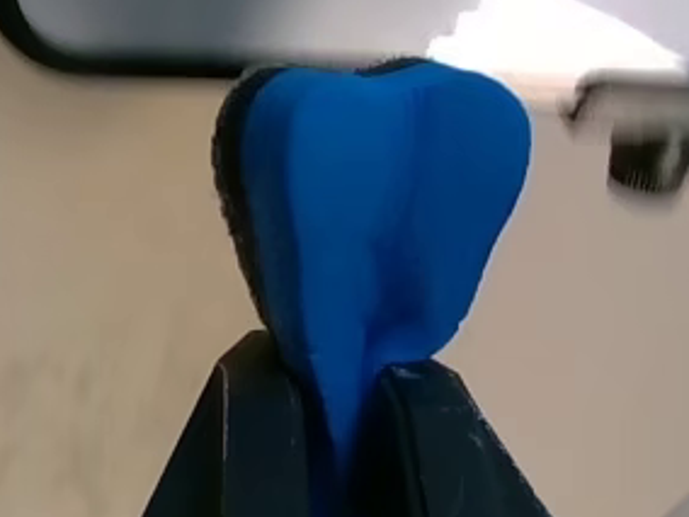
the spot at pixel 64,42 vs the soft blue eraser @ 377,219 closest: The soft blue eraser @ 377,219
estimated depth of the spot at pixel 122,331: 22.5 cm
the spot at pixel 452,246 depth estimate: 11.4 cm
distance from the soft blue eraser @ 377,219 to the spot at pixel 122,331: 13.0 cm
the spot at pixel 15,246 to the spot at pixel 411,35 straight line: 8.9 cm
